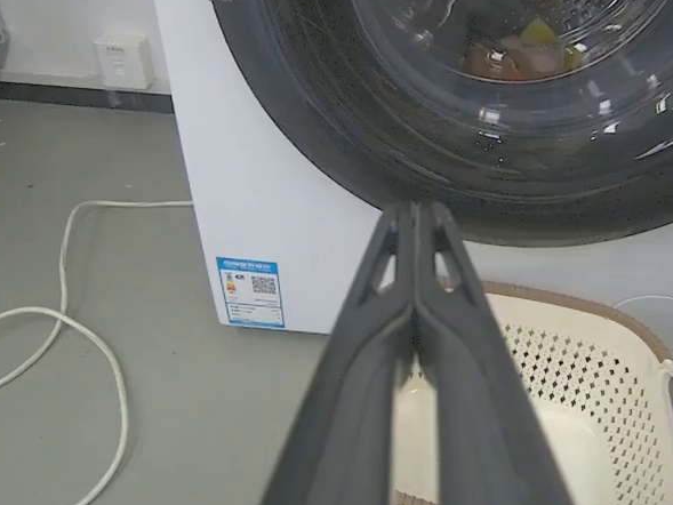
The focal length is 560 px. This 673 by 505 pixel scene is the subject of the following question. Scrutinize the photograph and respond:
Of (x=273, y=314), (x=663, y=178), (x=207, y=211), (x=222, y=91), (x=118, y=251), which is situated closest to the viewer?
(x=663, y=178)

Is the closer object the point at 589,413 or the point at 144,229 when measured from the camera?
the point at 589,413

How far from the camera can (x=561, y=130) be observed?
0.46 m

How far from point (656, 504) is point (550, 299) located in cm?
20.4

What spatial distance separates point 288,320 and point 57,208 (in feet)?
1.67

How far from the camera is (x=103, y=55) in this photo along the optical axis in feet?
3.71

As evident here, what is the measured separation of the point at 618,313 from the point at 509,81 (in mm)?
261

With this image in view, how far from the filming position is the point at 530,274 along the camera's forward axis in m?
0.58

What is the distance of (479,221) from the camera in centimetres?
48.6

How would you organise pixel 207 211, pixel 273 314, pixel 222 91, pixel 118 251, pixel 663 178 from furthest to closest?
1. pixel 118 251
2. pixel 273 314
3. pixel 207 211
4. pixel 222 91
5. pixel 663 178

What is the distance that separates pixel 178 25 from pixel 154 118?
2.526ft

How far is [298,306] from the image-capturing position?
67.9 cm

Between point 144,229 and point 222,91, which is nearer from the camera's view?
point 222,91

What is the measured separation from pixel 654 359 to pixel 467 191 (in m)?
0.25

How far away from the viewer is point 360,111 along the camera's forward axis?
0.46m

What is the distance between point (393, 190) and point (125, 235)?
1.844 feet

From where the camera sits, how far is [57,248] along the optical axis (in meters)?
0.90

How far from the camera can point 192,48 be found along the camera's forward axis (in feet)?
1.57

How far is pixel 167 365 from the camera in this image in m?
0.72

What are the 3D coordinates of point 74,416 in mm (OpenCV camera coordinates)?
(-283, 178, 684)

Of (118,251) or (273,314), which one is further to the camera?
(118,251)

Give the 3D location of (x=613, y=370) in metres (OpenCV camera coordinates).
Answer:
(0.291, 0.127, 0.570)

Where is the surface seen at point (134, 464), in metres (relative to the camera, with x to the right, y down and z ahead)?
(-0.203, 0.216, 0.635)
